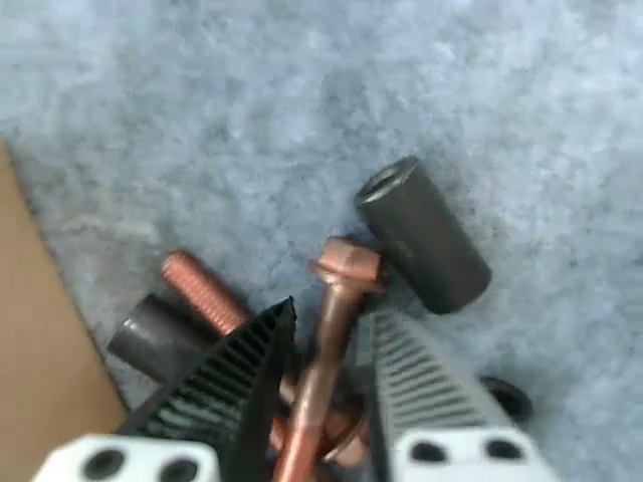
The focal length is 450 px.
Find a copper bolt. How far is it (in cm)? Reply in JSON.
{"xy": [347, 269], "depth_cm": 10.3}
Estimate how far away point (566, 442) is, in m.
0.13
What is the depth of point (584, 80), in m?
0.10
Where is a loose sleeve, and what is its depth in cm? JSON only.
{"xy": [422, 236], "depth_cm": 9.8}
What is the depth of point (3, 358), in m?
0.11
